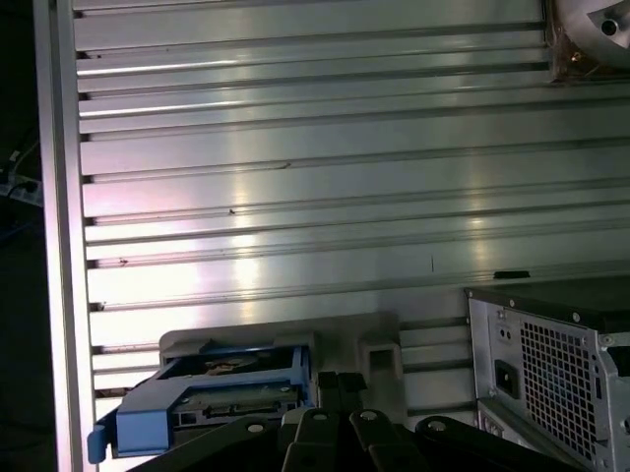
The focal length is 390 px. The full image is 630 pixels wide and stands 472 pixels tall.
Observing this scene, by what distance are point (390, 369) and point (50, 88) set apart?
0.41m

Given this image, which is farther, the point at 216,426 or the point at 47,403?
the point at 47,403

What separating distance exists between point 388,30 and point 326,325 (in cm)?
28.8

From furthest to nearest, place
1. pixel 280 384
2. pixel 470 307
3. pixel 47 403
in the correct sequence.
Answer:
pixel 47 403
pixel 470 307
pixel 280 384

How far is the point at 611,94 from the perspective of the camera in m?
0.38

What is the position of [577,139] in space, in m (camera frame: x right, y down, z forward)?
(0.256, -0.098, 0.374)

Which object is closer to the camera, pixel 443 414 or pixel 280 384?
pixel 280 384

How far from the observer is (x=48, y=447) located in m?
1.16

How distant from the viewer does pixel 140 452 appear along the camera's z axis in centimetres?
19.9

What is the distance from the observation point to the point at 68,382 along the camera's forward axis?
1.171 feet

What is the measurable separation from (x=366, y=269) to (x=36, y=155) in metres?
1.23

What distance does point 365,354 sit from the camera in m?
0.32

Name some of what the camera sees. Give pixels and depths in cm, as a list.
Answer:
- disk (225,392): 22.9 cm

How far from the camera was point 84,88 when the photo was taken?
36.9 centimetres

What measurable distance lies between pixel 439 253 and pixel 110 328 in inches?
12.38

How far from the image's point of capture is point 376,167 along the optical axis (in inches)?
14.56

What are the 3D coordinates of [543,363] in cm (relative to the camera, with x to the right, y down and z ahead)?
(15.4, 8.2, 25.8)

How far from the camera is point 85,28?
37.1 cm
